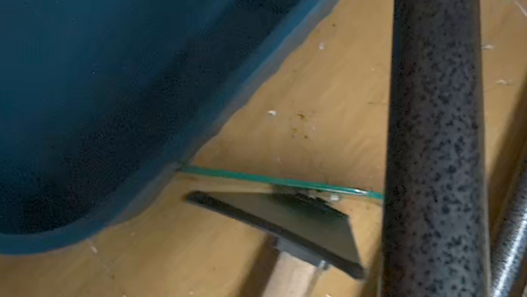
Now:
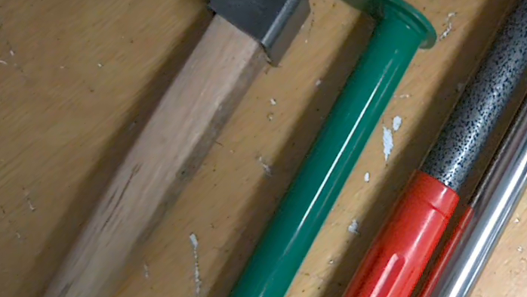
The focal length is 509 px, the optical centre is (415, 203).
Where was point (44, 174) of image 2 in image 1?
out of view
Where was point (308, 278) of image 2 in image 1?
out of view
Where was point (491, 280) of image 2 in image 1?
out of view
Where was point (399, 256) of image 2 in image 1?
out of view
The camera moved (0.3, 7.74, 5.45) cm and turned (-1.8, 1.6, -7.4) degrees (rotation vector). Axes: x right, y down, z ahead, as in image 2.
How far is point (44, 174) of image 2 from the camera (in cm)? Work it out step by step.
In image 1: out of view, so can't triangulate
Depth ≈ 21.8 cm
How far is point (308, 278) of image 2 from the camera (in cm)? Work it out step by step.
In image 1: out of view, so can't triangulate
Depth ≈ 23.9 cm
